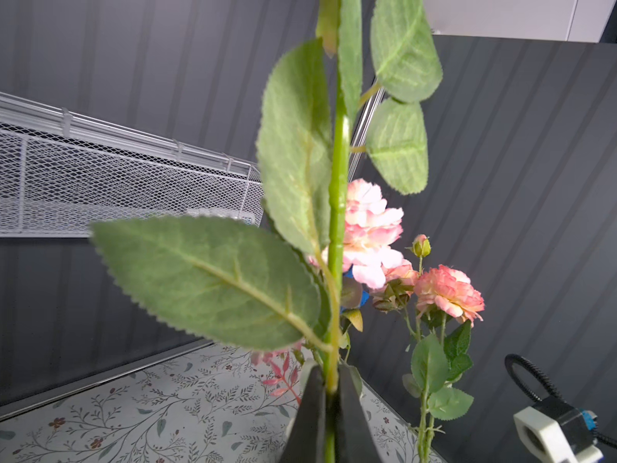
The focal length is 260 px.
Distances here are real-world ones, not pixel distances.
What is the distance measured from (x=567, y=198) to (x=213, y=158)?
73.9 cm

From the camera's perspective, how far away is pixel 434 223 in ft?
2.264

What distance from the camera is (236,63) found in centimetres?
50.2

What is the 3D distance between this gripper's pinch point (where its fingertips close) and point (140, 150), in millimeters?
469

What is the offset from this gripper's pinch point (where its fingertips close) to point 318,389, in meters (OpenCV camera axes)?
(-0.003, -0.006, -0.015)

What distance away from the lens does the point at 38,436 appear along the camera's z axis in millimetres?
448

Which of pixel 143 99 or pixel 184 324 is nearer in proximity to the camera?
pixel 184 324

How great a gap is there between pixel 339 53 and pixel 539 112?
0.722 m

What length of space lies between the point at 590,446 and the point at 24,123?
0.675 meters

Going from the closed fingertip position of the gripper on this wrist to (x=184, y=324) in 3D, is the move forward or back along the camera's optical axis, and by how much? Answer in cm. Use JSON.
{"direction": "back", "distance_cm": 2.8}

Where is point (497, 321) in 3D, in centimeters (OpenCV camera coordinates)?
(46.0, 20.4, 59.4)

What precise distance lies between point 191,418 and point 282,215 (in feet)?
2.061

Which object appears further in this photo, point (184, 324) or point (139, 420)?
point (139, 420)

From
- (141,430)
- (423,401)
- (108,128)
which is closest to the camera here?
(423,401)

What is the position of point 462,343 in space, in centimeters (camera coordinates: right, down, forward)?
(16.9, 11.5, 27.1)

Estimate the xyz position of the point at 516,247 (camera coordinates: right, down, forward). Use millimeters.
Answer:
(487, 34, 568)

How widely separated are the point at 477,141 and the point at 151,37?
2.275ft

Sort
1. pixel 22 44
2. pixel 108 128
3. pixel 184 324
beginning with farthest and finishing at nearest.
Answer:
1. pixel 108 128
2. pixel 22 44
3. pixel 184 324

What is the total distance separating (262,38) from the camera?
513mm

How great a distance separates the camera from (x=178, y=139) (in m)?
0.492

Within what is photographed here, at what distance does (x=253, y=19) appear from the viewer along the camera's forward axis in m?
0.488

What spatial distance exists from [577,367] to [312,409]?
744 mm

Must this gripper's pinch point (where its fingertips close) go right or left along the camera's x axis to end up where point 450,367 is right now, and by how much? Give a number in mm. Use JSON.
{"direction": "right", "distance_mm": 140}

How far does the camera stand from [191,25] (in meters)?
0.431

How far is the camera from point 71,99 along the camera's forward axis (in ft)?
1.251

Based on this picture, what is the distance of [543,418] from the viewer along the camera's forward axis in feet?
0.715
